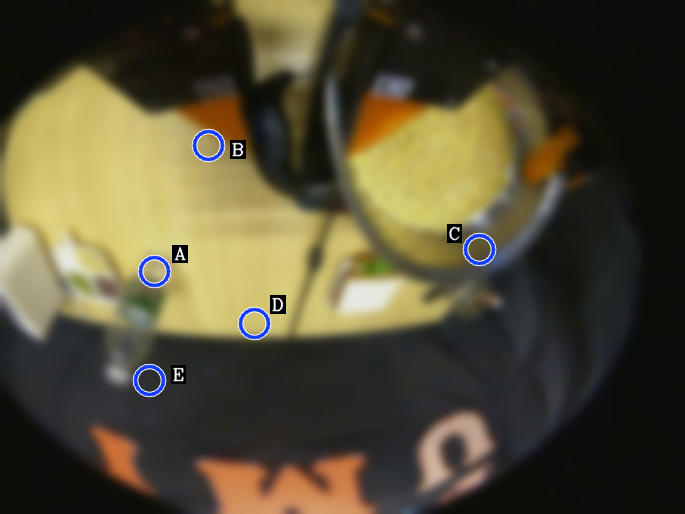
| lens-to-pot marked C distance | 9.0 inches |
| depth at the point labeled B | 8.0 inches |
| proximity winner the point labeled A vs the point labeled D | the point labeled A |
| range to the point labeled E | 13.9 inches |
